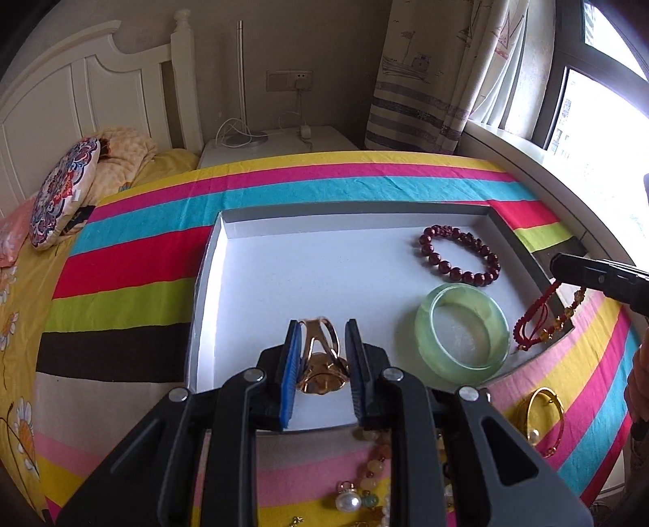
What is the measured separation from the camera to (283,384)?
0.08m

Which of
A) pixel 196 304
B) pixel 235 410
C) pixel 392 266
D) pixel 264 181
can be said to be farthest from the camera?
pixel 264 181

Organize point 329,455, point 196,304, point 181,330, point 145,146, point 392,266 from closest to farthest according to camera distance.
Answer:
1. point 329,455
2. point 196,304
3. point 181,330
4. point 392,266
5. point 145,146

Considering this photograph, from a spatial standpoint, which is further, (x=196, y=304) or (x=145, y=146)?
(x=145, y=146)

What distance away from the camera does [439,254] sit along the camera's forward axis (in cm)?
21.6

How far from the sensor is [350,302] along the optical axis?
0.586ft

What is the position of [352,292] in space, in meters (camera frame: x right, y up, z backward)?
(0.021, -0.019, -0.184)

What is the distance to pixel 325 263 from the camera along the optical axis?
0.20 meters

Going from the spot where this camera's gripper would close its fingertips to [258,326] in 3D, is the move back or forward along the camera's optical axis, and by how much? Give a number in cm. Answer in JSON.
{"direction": "forward", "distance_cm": 3.0}

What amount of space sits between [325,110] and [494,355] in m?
1.01

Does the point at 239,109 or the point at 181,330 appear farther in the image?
the point at 239,109

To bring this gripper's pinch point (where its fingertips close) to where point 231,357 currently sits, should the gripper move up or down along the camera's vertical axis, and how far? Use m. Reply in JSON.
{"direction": "down", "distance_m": 0.022}

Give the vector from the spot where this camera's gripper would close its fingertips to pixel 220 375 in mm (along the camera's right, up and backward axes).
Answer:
(-63, -32, -3)

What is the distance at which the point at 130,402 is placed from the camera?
0.11 m

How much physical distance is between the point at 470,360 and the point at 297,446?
5.05 inches

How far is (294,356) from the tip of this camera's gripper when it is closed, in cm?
3.5

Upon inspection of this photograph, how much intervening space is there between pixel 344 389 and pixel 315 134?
87.4 centimetres

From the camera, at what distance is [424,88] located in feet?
1.84

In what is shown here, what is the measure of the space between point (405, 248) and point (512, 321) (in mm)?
121

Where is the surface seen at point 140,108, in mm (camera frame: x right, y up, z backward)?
(-656, 568, -578)

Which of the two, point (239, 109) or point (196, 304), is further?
point (239, 109)

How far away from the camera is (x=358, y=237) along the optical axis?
0.736 feet

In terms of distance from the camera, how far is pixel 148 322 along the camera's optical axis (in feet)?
0.51

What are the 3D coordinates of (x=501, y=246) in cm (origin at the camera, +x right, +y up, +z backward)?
(19.4, 2.2, -22.3)

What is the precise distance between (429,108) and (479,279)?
2.164ft

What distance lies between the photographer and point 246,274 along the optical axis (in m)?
0.19

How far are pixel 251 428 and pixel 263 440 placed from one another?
0.07 metres
